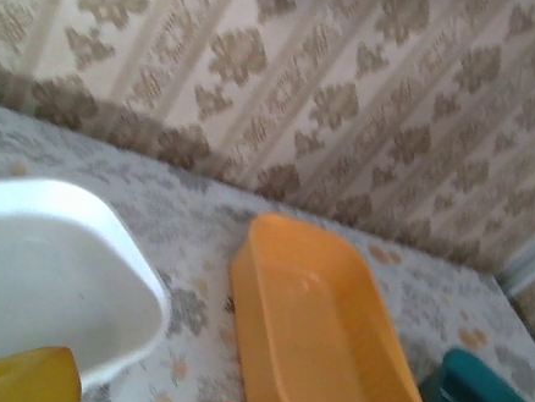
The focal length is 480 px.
- gripper tip distance to the orange tub at (330, 387): 40.9 cm
